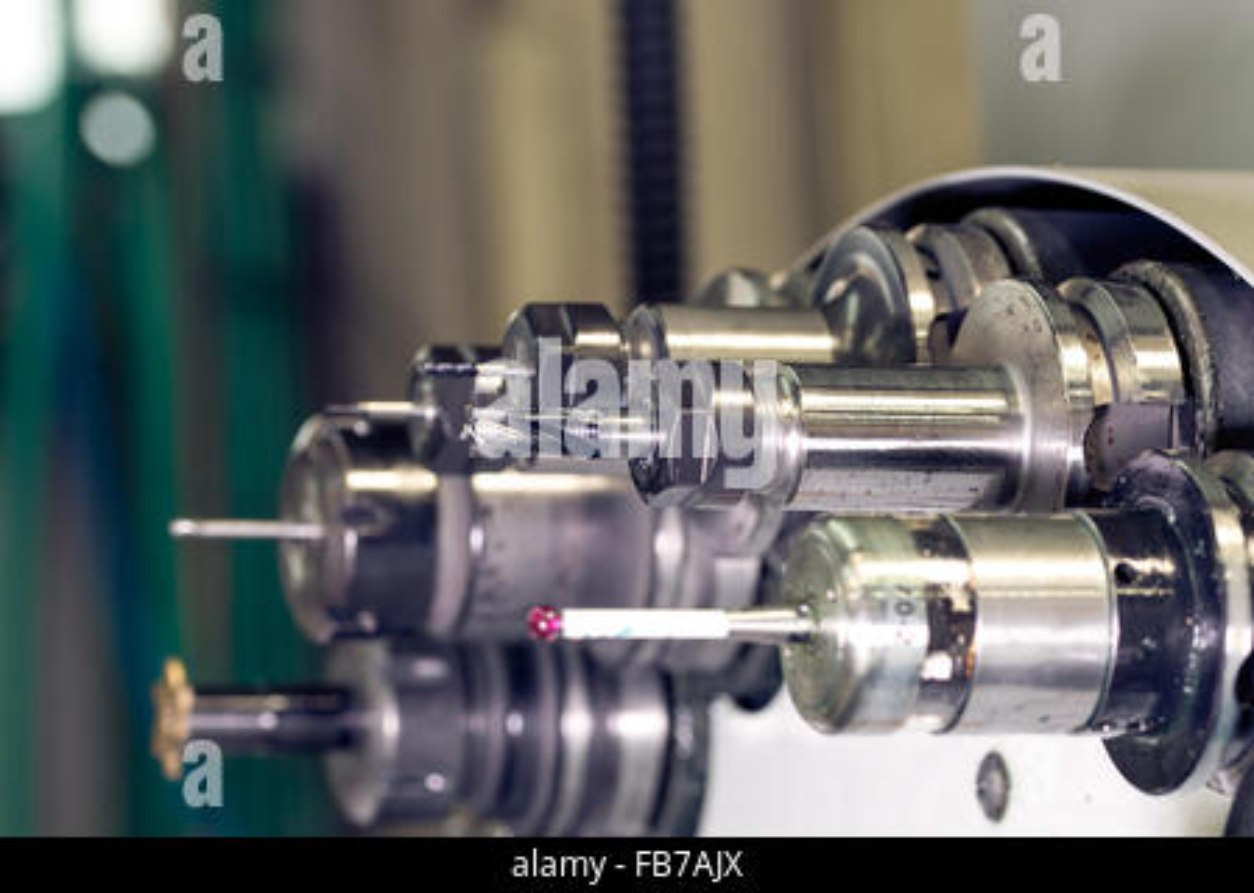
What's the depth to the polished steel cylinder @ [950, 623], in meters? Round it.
Approximately 0.68 m.

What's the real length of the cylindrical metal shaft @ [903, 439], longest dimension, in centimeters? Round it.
Probably 6 cm.

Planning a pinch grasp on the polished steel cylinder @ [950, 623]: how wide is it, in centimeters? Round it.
I'd estimate 5 cm.

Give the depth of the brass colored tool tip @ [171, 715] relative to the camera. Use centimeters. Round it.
93 cm.

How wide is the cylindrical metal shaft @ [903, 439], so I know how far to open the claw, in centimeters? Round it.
Probably around 4 cm.

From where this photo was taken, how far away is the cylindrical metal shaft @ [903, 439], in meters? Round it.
0.74 m or so.

